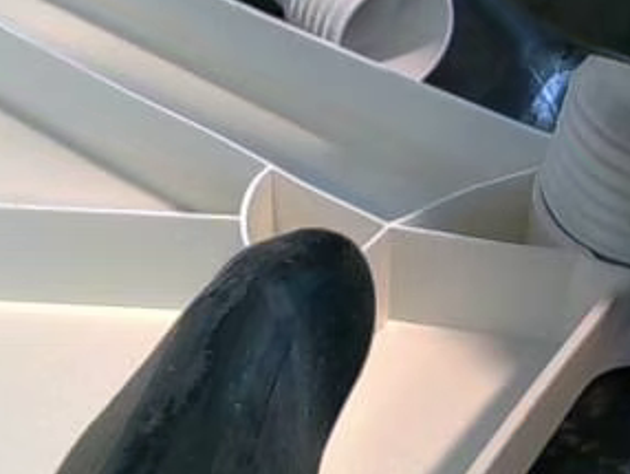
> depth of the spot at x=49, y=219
220mm.
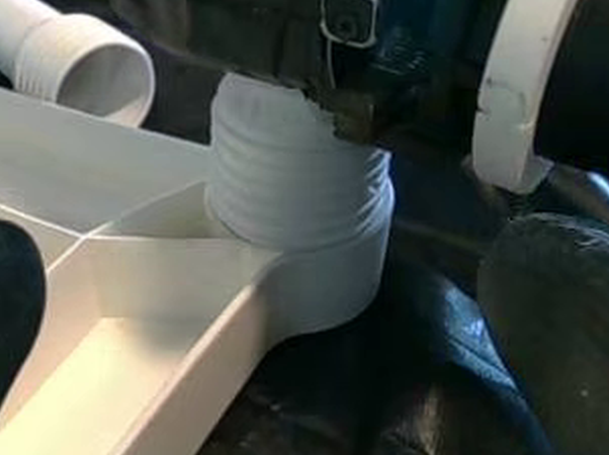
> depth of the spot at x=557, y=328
88mm.
